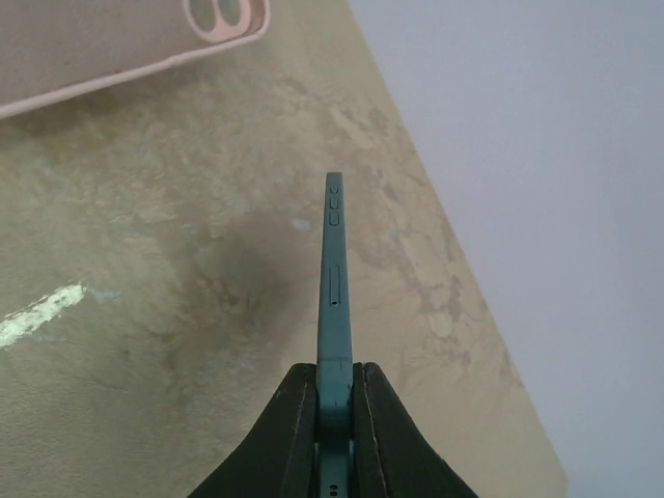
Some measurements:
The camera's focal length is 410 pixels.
I'm wondering how far the spot at pixel [432, 442] is from the phone @ [334, 301]. 24.6 cm
I'm wondering how far the spot at pixel [34, 380] is from the spot at pixel [359, 44]. 33.2 cm
I'm wondering how far the spot at pixel [23, 226] is from the spot at pixel [135, 466]. 9.6 cm
I'm wondering how far the spot at pixel [615, 236] is from the spot at pixel [274, 284]. 30.0 cm
Who's closer to the camera, the spot at pixel [135, 466] or the phone @ [334, 301]? The phone @ [334, 301]
Hey, which is nearer the camera, the spot at pixel [23, 226] or the spot at pixel [274, 284]? The spot at pixel [23, 226]
